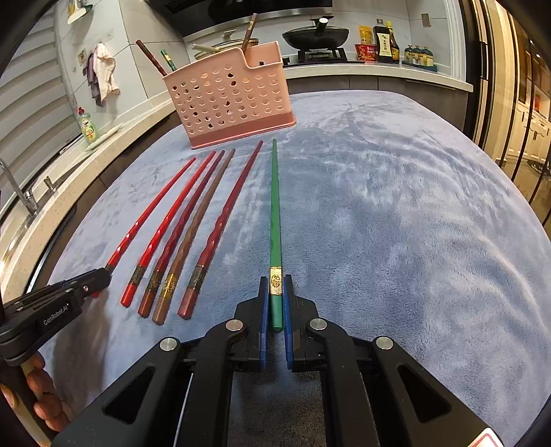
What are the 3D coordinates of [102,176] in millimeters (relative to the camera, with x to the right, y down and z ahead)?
(-428, -134, 378)

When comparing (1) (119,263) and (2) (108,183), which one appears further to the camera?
(2) (108,183)

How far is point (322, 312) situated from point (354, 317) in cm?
1.8

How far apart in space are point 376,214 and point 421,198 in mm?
48

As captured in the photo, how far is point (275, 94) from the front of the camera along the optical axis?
0.267 metres

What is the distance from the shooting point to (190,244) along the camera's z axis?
167mm

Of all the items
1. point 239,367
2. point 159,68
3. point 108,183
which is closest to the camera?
point 239,367

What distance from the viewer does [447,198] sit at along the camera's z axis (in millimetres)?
139

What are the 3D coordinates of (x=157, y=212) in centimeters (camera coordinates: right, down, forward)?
(-13.7, -2.1, 21.7)

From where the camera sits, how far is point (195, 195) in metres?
0.214

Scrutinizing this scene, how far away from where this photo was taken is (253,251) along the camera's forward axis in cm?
14.9

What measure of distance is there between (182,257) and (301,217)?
98 millimetres

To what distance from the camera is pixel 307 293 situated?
0.119 metres

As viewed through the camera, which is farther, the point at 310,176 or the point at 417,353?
the point at 310,176

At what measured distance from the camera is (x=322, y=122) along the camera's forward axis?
29.1 cm

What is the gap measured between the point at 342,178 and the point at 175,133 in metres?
0.487

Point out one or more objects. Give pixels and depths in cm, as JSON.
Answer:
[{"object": "pink holder", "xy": [231, 100], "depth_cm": 26.9}, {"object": "green chopstick", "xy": [276, 206], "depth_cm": 17.4}, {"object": "bench", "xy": [396, 206], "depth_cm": 14.6}]

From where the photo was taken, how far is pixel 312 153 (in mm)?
225
